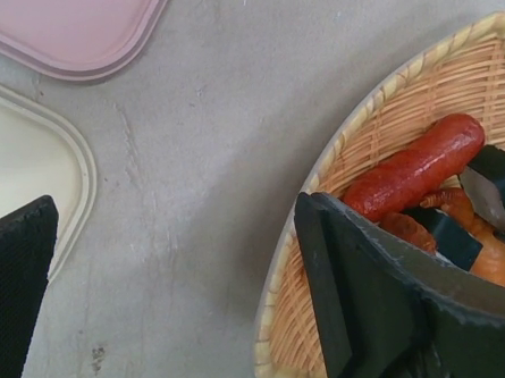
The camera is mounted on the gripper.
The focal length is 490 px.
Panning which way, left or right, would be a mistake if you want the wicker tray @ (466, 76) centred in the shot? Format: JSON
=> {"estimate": "left"}
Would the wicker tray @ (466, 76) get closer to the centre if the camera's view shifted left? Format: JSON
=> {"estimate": "no"}
